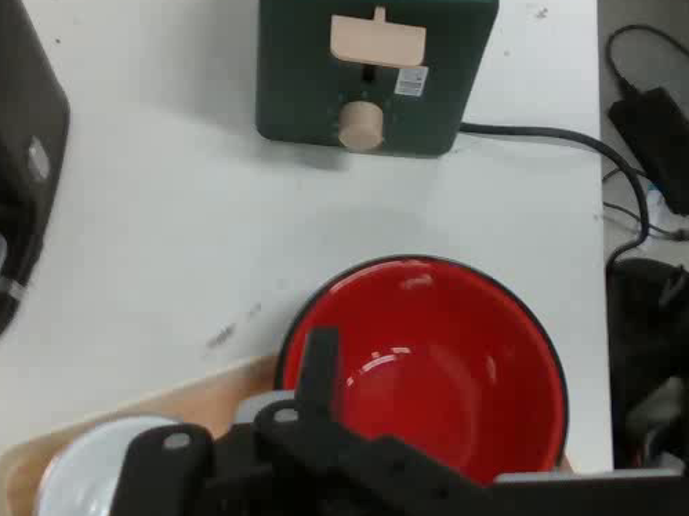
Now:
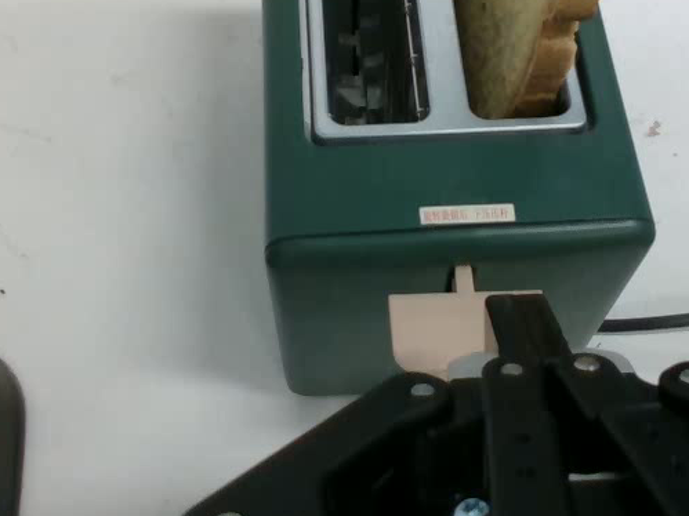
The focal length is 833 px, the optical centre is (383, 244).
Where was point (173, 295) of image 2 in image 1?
[180, 64]
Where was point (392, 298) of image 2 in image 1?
[334, 17]
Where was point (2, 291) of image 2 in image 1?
[57, 41]
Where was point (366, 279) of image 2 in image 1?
[320, 7]
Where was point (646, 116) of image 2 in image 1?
[539, 4]
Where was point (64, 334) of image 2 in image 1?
[100, 75]
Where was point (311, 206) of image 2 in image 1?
out of view
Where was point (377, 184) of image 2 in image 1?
out of view
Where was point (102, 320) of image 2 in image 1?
[128, 71]
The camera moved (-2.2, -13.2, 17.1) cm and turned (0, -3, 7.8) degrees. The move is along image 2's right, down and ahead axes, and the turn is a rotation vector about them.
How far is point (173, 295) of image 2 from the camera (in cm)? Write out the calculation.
Same point in image 1: (180, 64)
Lens distortion: small
Corrected for the turn = (180, 64) rotated by (0, 3, -7.8) degrees = (203, 92)
Disparity in y = 92 - 295 = -203 px
Pixels from centre = 92 - 244 = -152 px
Depth = (focal length * move down - pixels from centre * move ahead) / disparity = (833 * (-13.2) - (-152) * 17.1) / (-203) = (-10995.6 - (-2599.2)) / (-203) = -8396.4 / (-203) = 41.4 cm
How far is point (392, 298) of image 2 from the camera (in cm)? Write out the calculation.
Same point in image 1: (334, 17)
Lens distortion: small
Corrected for the turn = (334, 17) rotated by (0, 3, -7.8) degrees = (347, 23)
Disparity in y = 23 - 298 = -275 px
Pixels from centre = 23 - 244 = -221 px
Depth = (focal length * move down - pixels from centre * move ahead) / disparity = (833 * (-13.2) - (-221) * 17.1) / (-275) = (-10995.6 - (-3779.1)) / (-275) = -7216.5 / (-275) = 26.2 cm
